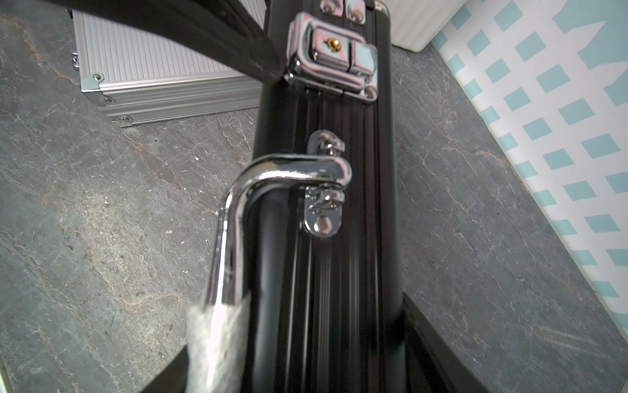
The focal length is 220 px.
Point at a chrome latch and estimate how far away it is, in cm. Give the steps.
Position in the image: (330, 56)
Opposite edges: (326, 91), (341, 27)
Apparent size = √((341 − 326)² + (91 − 27)²) = 66 px
Actual size ≈ 2.7 cm
Depth = focal length × actual size ÷ apparent size = 220 × 2.7 ÷ 66 = 9.0 cm
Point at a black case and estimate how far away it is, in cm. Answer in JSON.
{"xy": [325, 334], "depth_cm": 6.7}
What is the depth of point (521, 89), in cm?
38.8
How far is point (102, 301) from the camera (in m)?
0.227
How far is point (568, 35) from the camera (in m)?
0.320
